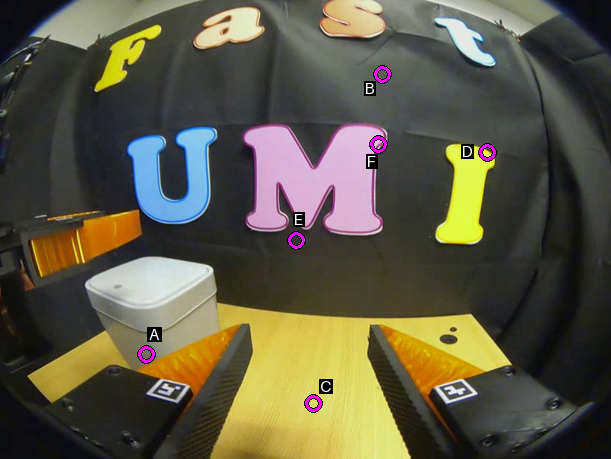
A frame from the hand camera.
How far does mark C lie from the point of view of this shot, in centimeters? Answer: About 42.9 cm from the camera.
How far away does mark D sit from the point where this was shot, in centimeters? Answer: Around 62.2 cm.
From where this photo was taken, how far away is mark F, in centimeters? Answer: It's about 64.4 cm away.
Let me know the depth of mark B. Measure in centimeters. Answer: It's 61.3 cm away.
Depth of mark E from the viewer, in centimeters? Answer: I'd estimate 74.0 cm.
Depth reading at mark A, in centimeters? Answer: That's 30.8 cm.
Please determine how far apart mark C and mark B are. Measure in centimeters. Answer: About 103.5 cm.
